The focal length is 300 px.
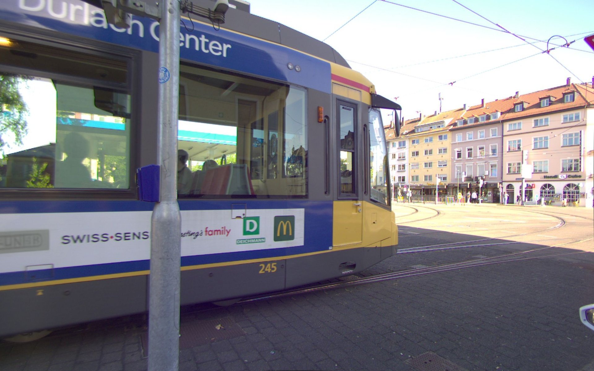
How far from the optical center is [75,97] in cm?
245

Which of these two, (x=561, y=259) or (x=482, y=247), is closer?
(x=561, y=259)

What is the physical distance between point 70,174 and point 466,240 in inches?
352

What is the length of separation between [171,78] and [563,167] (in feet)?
203

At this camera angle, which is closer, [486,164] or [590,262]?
[590,262]

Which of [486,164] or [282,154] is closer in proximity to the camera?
[282,154]

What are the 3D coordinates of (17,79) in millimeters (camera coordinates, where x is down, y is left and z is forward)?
(-1344, 3640, 3934)

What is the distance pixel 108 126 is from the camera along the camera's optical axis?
8.21ft

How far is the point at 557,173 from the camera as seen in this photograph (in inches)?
1875

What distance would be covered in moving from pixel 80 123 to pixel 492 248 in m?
8.20

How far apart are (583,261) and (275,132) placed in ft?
23.0

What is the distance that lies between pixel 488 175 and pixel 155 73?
6583 cm

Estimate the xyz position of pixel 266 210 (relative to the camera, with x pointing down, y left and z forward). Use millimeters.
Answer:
(237, 352, 3323)

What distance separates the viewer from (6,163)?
2.56 metres

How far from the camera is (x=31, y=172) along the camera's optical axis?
8.44 ft

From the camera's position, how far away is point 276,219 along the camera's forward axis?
3369 mm

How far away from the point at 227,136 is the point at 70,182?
128 inches

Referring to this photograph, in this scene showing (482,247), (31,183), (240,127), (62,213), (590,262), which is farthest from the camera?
(482,247)

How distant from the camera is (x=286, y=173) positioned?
3.48 meters

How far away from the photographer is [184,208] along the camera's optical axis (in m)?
2.86

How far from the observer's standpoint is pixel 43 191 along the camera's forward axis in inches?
91.4

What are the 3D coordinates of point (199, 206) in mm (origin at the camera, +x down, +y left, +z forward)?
(169, 955, 2925)

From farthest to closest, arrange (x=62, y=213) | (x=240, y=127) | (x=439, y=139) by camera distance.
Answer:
(x=439, y=139), (x=240, y=127), (x=62, y=213)
